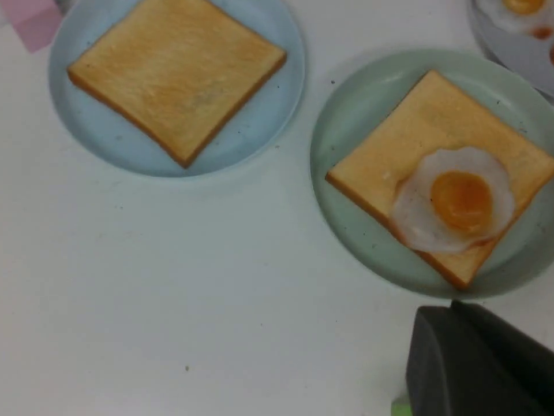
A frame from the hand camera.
the surface at (11, 214) depth estimate ... 34.8 cm.
the egg at (454, 200) depth ... 34.2 cm.
depth of the surface at (519, 205) ... 35.5 cm.
the surface at (112, 332) camera distance ... 32.6 cm.
